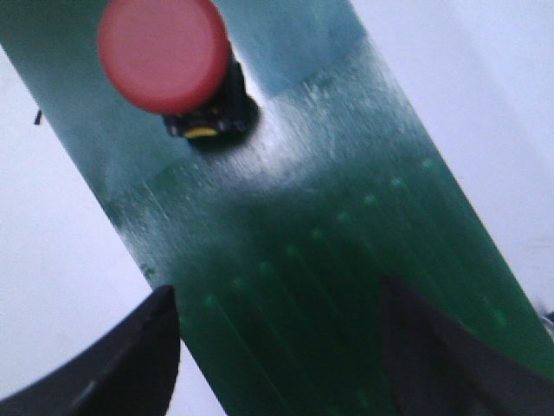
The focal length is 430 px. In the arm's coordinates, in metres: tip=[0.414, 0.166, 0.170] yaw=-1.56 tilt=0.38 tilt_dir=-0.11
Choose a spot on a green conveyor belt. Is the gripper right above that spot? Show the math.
Green conveyor belt: at (275, 229)
Going straight down, the gripper lands at: (275, 271)
Error right in the picture ≈ 0.000 m
Error up in the picture ≈ 0.019 m
Picture right, in the arm's axes = (cos(yaw), sin(yaw)) = (cos(-1.56), sin(-1.56)) = (0.011, -1.000)
Picture up, in the arm's axes = (-sin(yaw), cos(yaw)) = (1.000, 0.011)
Move = error right × picture right + error up × picture up = 0.000 × (0.011, -1.000) + 0.019 × (1.000, 0.011) = (0.019, 0.000) m
Target = tip + move = (0.414, 0.166) + (0.019, 0.000) = (0.433, 0.166) m
Distance to move = √(0.019² + 0.000²) = 0.019 m
Lined up (within 0.02 m)? 0.019 < 0.02, so yes
